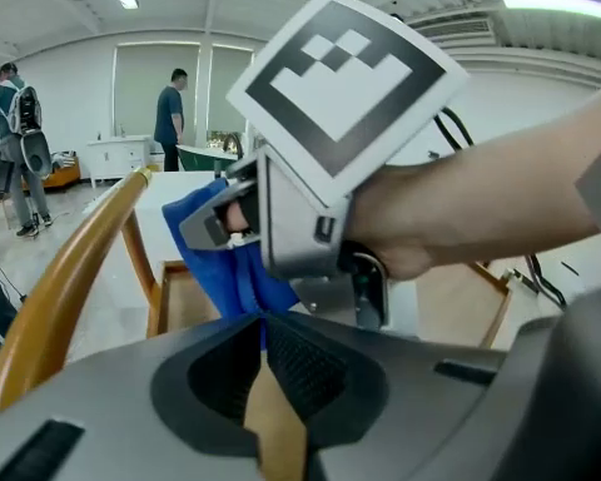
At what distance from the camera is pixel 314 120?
0.217 ft

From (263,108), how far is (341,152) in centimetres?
4.0

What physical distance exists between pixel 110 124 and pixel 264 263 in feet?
13.114

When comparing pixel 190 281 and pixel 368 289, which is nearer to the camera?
pixel 368 289

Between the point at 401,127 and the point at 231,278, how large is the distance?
0.134m

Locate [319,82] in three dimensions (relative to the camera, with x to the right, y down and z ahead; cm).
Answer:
(1.0, -6.2, 6.1)

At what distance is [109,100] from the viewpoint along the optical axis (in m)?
1.614

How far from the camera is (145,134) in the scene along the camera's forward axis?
2301 millimetres

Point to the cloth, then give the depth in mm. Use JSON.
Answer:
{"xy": [226, 276], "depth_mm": 132}

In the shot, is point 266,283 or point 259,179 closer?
point 259,179

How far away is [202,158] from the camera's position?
1959 millimetres

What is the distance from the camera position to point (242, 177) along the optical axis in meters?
0.099

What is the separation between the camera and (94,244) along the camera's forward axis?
0.257 feet

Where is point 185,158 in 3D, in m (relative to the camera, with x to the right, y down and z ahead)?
(-1.414, -1.022, 1.950)

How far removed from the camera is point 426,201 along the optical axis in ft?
0.260

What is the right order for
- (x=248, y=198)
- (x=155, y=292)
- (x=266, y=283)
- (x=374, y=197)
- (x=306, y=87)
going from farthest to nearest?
1. (x=155, y=292)
2. (x=266, y=283)
3. (x=248, y=198)
4. (x=374, y=197)
5. (x=306, y=87)

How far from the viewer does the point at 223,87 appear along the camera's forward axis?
2.604m

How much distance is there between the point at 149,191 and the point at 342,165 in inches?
40.12
